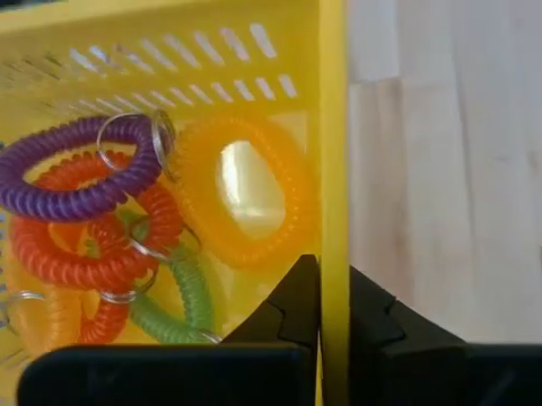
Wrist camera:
What is the distance between the spot at pixel 524,262 and the spot at pixel 430,239, measured point to point, in inches?
2.6 inches
Is the spot at pixel 298,290 less than 5 inches away from where the picture was taken? (Y/N)
Y
the depth at the spot at pixel 430,239, in inches?
10.9 inches
If you stretched a string from the spot at pixel 318,294 straight to the spot at pixel 538,317, how long would it be, in inches?
9.8 inches
Say which is more distant from the camera: the spot at pixel 538,317 or the spot at pixel 318,294.
The spot at pixel 538,317
Which object has the greater depth, the spot at pixel 524,262 or the spot at pixel 325,320?
The spot at pixel 524,262
